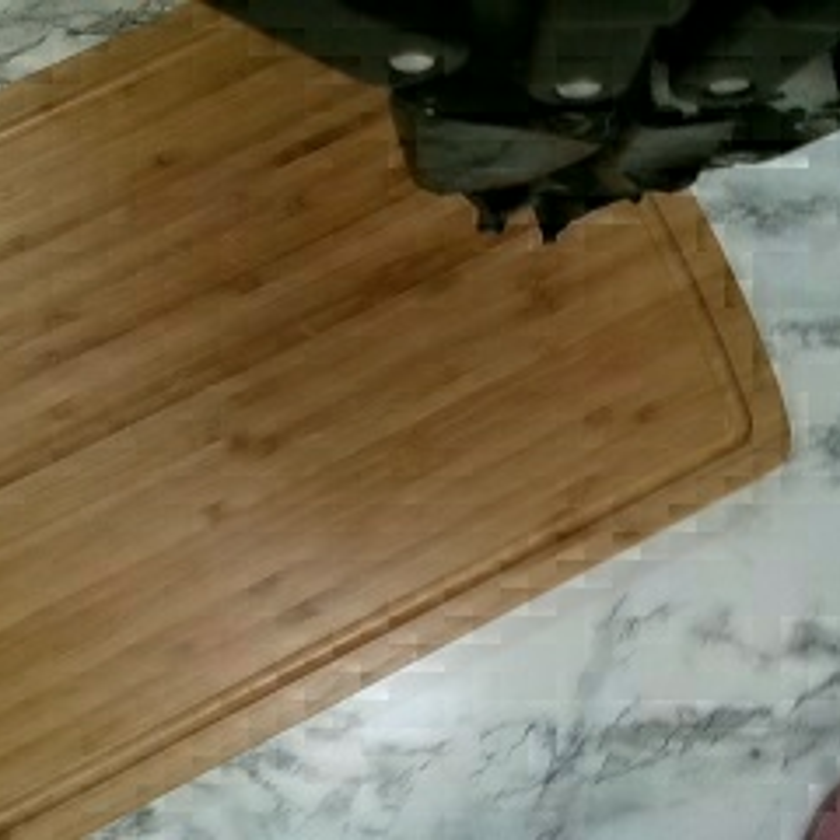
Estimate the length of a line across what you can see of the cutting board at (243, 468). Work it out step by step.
True size ~ 29.3 cm
Opposite edges: (58, 68), (348, 693)
Size in the image = sqrt((348 - 58)**2 + (693 - 68)**2) = 689 px
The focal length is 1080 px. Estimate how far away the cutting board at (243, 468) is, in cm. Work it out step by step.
Distance from the camera = focal length * true size / size in the image = 1080 * 29.3 / 689 = 45.9 cm
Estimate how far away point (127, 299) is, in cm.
45.1
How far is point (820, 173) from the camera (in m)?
0.485
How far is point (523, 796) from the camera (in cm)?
43.2
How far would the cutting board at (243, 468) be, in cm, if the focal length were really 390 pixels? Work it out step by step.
Distance from the camera = focal length * true size / size in the image = 390 * 29.3 / 689 = 16.6 cm
